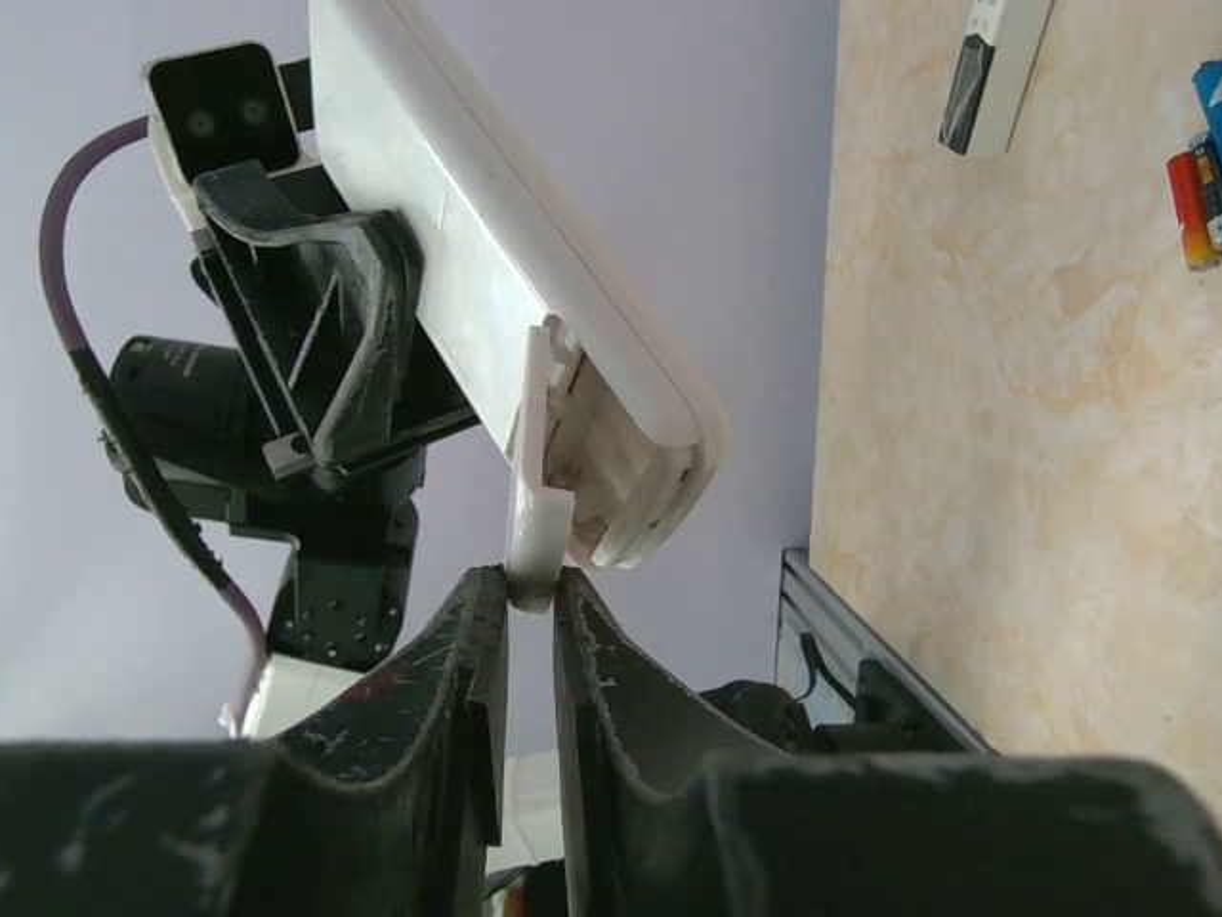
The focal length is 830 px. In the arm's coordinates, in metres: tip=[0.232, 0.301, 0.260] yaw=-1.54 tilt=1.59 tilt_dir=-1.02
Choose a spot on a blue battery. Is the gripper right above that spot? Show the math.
Blue battery: pixel (1215, 81)
Spot straight below the gripper: right of the image
Gap right in the image ≈ 0.181 m, after correcting for the viewing angle (in raw pixels, the point is left of the landing spot)
Gap up in the image ≈ 0.099 m
Image right, in the arm's axes = (cos(yaw), sin(yaw)) = (cos(-1.54), sin(-1.54)) = (0.031, -1.000)
Image up, in the arm's axes = (-sin(yaw), cos(yaw)) = (1.000, 0.031)
Move = gap right × image right + gap up × image up = 0.181 × (0.031, -1.000) + 0.099 × (1.000, 0.031) = (0.105, -0.178) m
New position = tip + move = (0.232, 0.301) + (0.105, -0.178) = (0.337, 0.123) m
Length of the move = √(0.105² + (-0.178)²) = 0.207 m
Lined up (within 0.02 m)? 0.207 ≥ 0.02, so no
